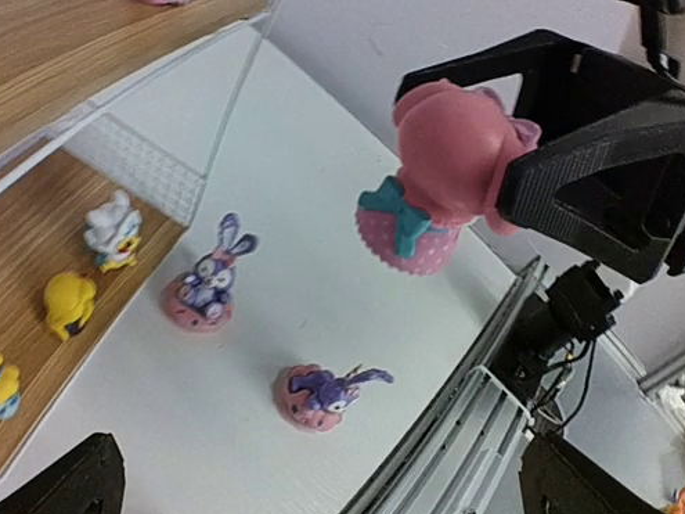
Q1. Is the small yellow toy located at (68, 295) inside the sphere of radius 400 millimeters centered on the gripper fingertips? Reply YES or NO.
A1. YES.

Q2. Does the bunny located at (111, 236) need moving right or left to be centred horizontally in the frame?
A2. Right.

